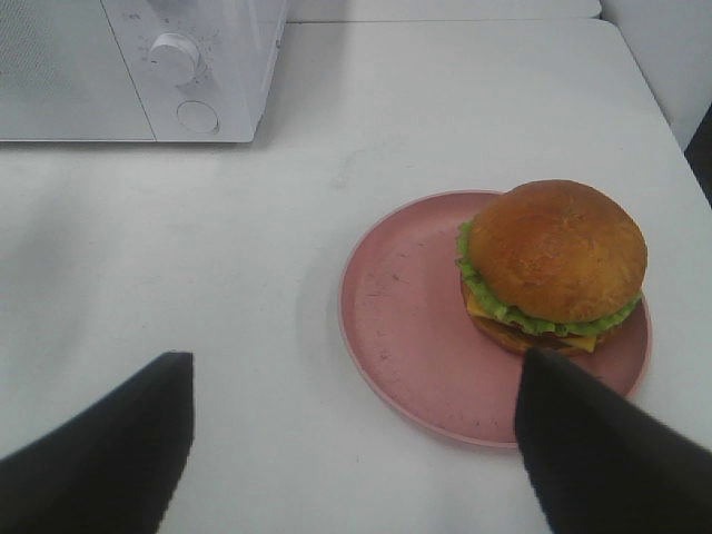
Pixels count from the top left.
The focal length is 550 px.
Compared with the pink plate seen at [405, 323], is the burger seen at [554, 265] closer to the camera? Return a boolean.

True

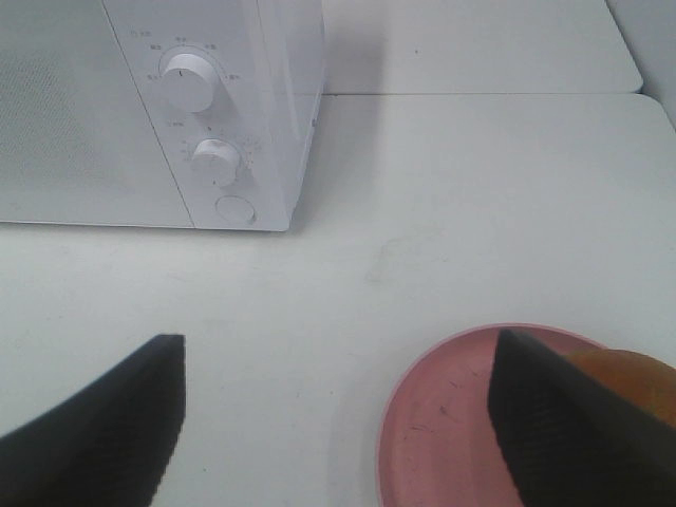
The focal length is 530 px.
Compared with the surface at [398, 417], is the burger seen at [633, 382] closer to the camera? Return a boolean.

True

